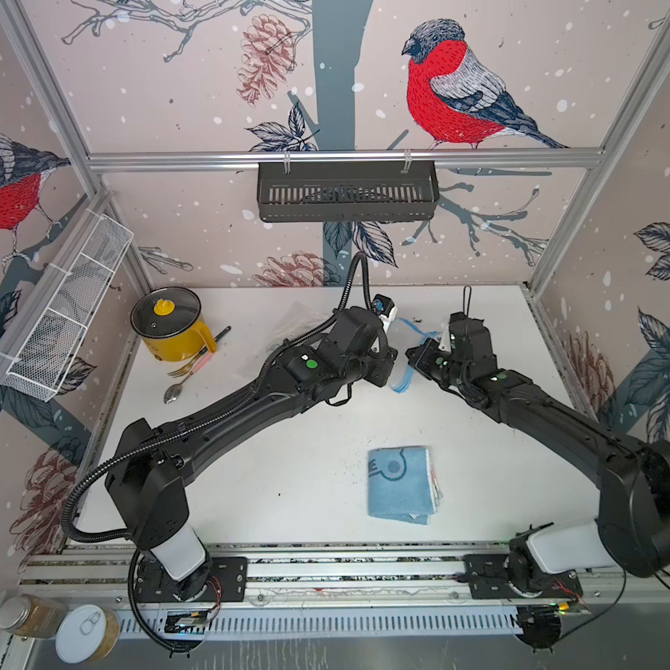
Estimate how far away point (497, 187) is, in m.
1.027
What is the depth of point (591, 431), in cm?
50.4
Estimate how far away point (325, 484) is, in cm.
86.7
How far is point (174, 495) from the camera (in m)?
0.423
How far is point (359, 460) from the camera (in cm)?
89.6
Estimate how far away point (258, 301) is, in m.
1.212
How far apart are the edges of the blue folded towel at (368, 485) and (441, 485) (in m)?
0.154
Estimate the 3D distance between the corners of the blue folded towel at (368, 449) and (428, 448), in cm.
12.8
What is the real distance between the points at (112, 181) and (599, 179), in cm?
117.8
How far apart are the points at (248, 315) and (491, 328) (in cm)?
68.5
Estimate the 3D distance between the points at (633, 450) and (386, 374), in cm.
33.4
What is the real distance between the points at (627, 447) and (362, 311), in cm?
36.3
